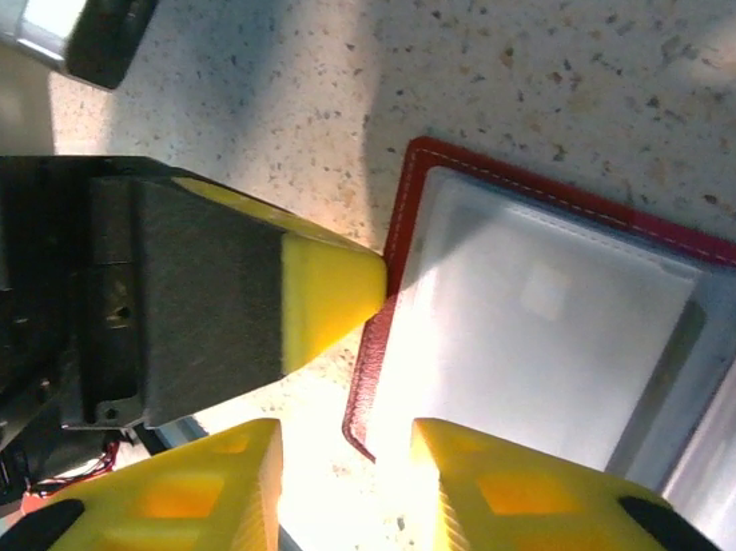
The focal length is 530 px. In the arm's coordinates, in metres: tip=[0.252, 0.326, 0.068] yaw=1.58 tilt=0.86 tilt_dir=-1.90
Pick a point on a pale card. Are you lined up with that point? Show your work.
Pale card: pixel (537, 326)
Going straight down, the gripper lands at: (487, 369)
Offset right in the picture ≈ 0.011 m
Offset up in the picture ≈ 0.014 m
Picture right, in the arm's axes = (cos(yaw), sin(yaw)) = (cos(1.58), sin(1.58)) = (-0.009, 1.000)
Picture up, in the arm's axes = (-sin(yaw), cos(yaw)) = (-1.000, -0.009)
Move = offset right × picture right + offset up × picture up = 0.011 × (-0.009, 1.000) + 0.014 × (-1.000, -0.009) = (-0.014, 0.011) m
Target = tip + move = (0.252, 0.326) + (-0.014, 0.011) = (0.238, 0.337) m
Distance to move = √((-0.014)² + 0.011²) = 0.018 m
Lined up (within 0.02 m)? 0.018 < 0.02, so yes
